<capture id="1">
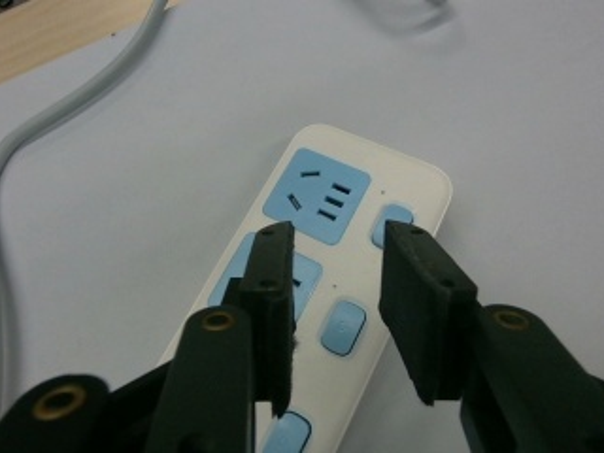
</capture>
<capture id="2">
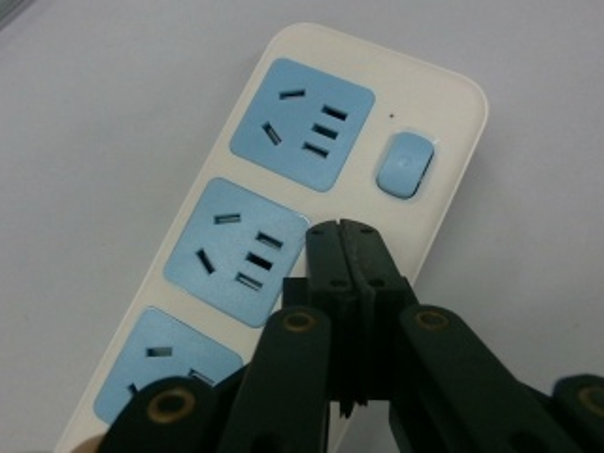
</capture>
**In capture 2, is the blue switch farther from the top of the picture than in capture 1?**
No.

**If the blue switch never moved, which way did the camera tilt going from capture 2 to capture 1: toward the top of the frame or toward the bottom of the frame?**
Toward the top of the frame.

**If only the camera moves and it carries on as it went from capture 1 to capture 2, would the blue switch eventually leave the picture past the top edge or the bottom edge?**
The top edge.

